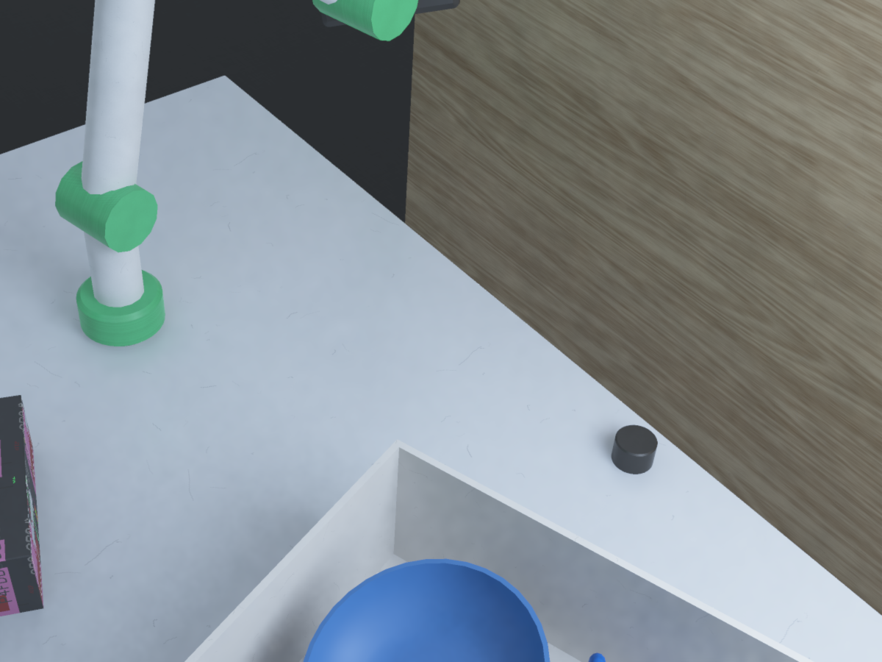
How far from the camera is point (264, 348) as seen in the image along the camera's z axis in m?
1.125

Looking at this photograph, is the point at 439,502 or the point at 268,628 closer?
the point at 268,628

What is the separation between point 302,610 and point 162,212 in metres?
0.522

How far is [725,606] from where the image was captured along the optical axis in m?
0.954

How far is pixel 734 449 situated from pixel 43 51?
6.211ft

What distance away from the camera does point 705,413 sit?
4.799 feet

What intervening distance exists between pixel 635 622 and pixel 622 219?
0.672 metres

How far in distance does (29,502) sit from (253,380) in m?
0.228

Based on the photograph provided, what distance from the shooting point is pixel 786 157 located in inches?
48.00

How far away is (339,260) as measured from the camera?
1.217 metres

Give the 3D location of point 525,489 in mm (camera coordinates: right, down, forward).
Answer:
(66, 124, 1025)

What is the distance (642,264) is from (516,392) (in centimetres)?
39.7

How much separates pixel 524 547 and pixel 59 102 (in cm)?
202.7

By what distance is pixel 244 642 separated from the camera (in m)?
0.805

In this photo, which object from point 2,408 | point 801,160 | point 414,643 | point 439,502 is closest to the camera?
point 414,643

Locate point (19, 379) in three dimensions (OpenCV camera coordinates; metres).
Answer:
(-0.348, 0.040, 1.082)

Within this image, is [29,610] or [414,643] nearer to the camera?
[414,643]

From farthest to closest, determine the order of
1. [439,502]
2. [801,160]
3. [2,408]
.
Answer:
[801,160] > [2,408] > [439,502]

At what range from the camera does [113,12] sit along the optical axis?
95.2cm

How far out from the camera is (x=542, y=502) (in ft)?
3.333

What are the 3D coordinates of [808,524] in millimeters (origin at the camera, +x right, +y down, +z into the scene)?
(393, 207, 1403)

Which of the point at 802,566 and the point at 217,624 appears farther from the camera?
the point at 802,566

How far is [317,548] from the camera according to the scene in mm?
842
